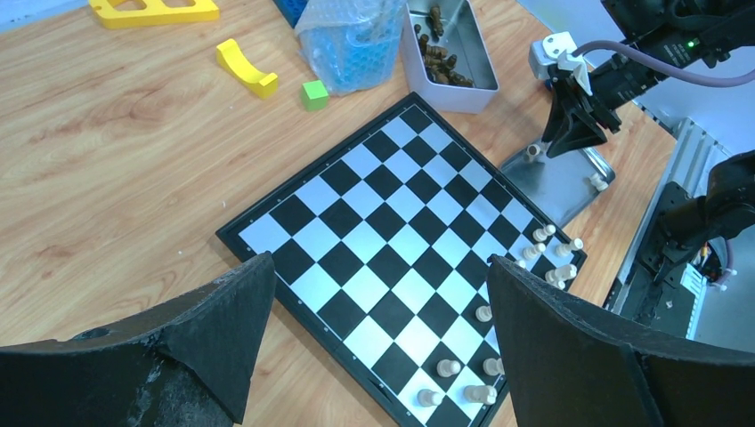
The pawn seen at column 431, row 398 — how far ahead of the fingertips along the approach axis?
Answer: 1.0 centimetres
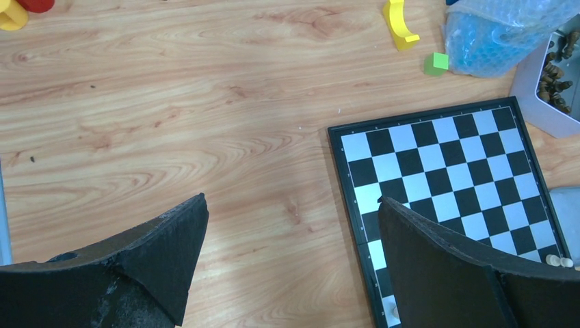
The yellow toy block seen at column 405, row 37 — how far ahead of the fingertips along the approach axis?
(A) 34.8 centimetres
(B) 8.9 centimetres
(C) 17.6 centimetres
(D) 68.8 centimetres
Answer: A
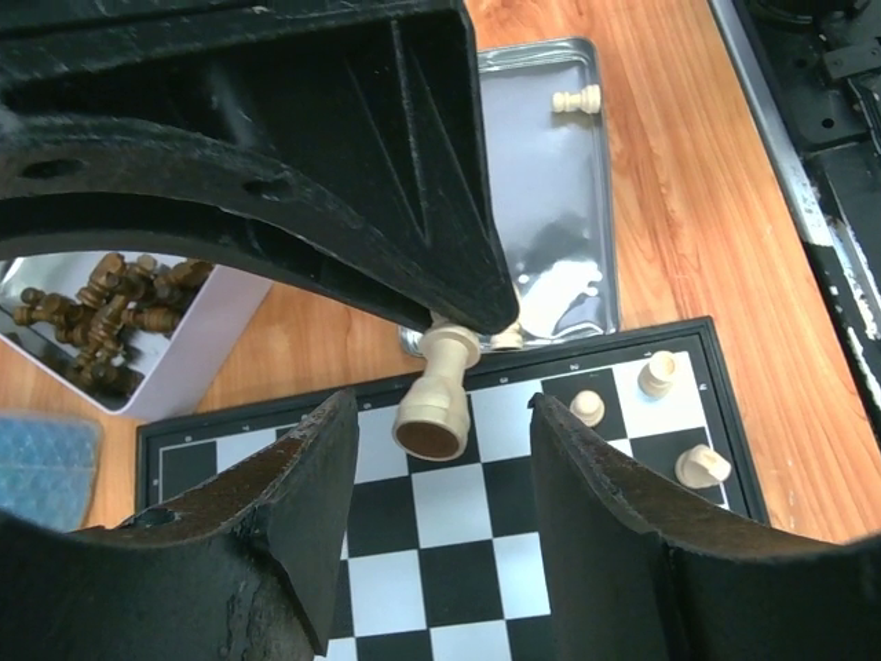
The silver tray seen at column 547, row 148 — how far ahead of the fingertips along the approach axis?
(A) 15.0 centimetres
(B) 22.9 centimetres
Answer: B
